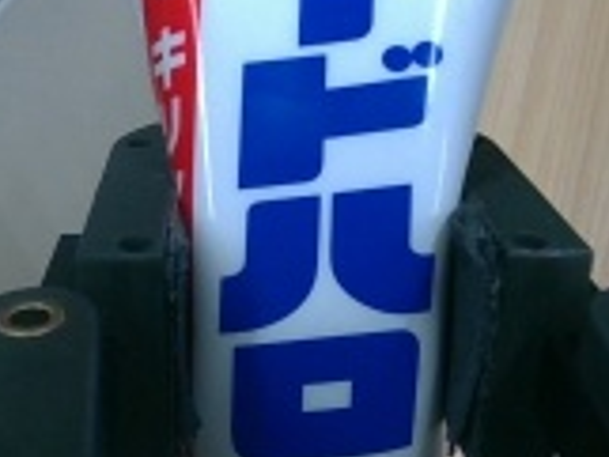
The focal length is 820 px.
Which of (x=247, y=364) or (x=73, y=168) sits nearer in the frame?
(x=247, y=364)

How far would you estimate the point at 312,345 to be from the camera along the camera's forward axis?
90 millimetres

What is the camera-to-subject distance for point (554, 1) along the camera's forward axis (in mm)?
305

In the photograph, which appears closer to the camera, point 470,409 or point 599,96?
point 470,409

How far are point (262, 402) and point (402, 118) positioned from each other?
34 millimetres

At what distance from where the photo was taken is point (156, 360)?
0.08 m

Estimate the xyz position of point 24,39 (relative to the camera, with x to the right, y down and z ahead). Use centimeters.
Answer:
(-5.9, -4.0, 16.6)

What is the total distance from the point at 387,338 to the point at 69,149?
0.13m

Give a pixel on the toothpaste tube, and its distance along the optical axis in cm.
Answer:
[327,217], 8.8 cm

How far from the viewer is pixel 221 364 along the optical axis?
0.09 m

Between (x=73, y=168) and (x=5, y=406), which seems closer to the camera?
(x=5, y=406)

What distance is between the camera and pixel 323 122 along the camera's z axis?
8.6 centimetres

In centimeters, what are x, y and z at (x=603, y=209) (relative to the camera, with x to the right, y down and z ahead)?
(9.1, -0.6, 26.0)

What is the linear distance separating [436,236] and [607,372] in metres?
0.02

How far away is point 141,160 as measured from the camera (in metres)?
0.10

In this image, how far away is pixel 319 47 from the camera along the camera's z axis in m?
0.09

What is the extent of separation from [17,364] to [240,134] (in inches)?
1.32

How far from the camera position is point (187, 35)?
85 millimetres
